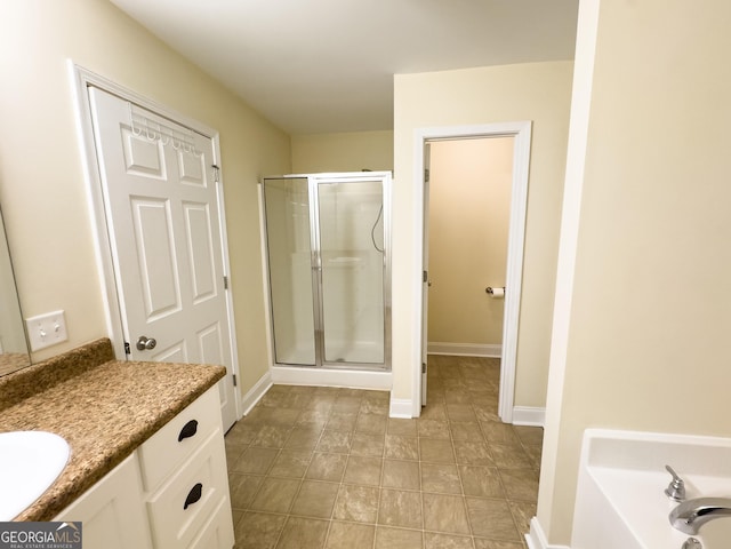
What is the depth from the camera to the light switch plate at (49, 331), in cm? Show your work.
Opposite edges: (27, 335), (66, 326)
Real size parallel to the image plane ≈ 13.8 cm
Size in pixels = √((66 - 27)² + (335 - 326)²) = 40 px
Focal length ≈ 300 px
Depth = focal length × real size / size in pixels = 300 × 13.8 / 40 = 103.5 cm
